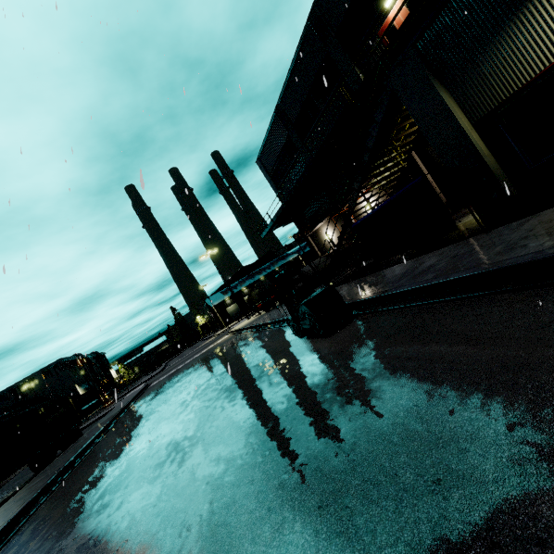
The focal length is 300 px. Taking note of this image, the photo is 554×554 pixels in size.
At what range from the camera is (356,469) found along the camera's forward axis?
293 cm

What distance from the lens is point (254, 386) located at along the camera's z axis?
25.9 feet

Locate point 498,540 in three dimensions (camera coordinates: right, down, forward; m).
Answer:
(1.28, 1.52, 1.75)

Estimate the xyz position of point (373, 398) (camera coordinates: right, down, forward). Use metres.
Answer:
(1.27, 1.60, 3.93)

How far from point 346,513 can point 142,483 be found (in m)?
5.32

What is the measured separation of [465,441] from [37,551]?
8.22m

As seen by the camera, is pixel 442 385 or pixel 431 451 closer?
pixel 431 451

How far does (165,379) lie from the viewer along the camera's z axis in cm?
2964

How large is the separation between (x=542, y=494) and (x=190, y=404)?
34.5 ft

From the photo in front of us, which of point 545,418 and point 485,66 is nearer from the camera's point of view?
point 545,418

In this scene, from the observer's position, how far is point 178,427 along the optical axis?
337 inches

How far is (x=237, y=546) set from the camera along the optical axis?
9.53ft

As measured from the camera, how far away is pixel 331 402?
453 cm

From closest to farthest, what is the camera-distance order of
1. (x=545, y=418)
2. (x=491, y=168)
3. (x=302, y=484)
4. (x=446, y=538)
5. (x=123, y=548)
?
(x=446, y=538)
(x=545, y=418)
(x=302, y=484)
(x=123, y=548)
(x=491, y=168)

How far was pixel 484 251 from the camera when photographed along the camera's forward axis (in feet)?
20.2

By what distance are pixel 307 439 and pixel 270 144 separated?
30051 millimetres

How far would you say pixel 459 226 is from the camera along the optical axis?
11.6 metres

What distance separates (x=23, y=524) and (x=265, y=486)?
32.0 ft

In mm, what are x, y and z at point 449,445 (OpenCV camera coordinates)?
(1470, 1429, 2557)

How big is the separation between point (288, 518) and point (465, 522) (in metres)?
1.60

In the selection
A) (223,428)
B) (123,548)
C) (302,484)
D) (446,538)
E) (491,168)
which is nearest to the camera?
(446,538)

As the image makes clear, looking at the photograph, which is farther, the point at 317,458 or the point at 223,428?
the point at 223,428

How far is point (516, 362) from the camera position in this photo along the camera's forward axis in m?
3.01
